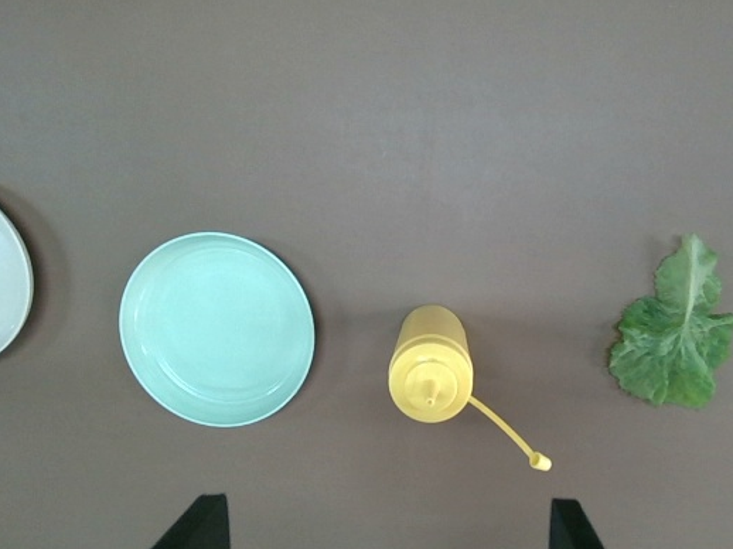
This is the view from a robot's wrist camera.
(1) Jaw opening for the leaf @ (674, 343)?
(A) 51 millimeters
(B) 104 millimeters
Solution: B
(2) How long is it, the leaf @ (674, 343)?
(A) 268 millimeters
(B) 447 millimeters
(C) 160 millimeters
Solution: C
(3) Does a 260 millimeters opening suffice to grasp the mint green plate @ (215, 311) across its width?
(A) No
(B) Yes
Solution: B
